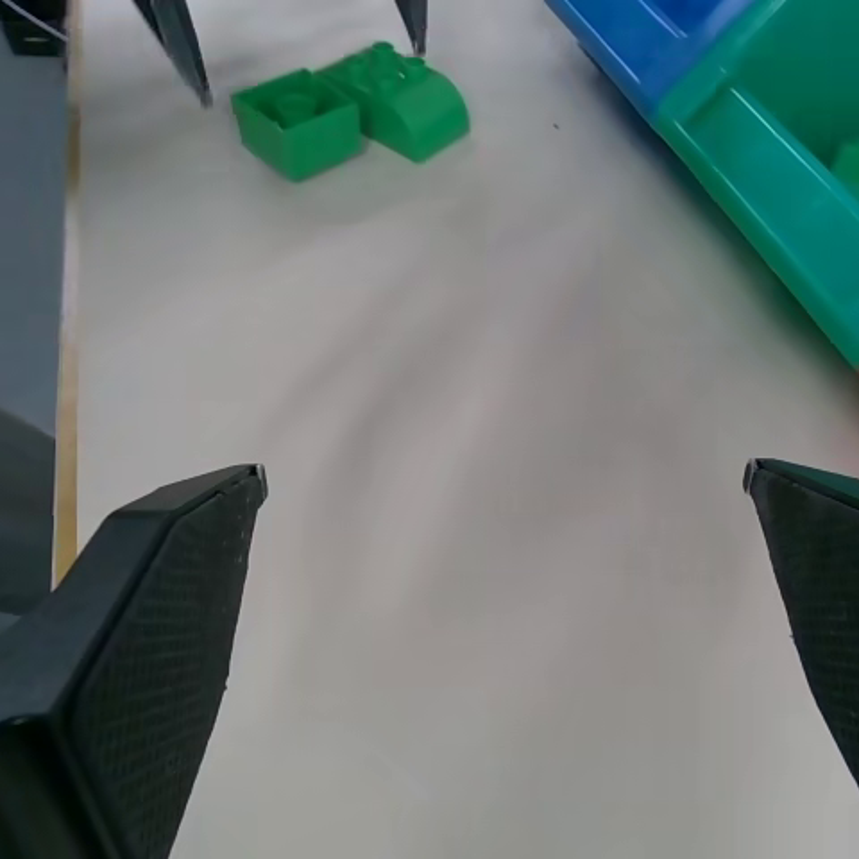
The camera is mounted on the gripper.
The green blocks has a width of 4 centimetres.
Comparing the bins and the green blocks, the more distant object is the green blocks.
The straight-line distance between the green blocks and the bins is 16 centimetres.
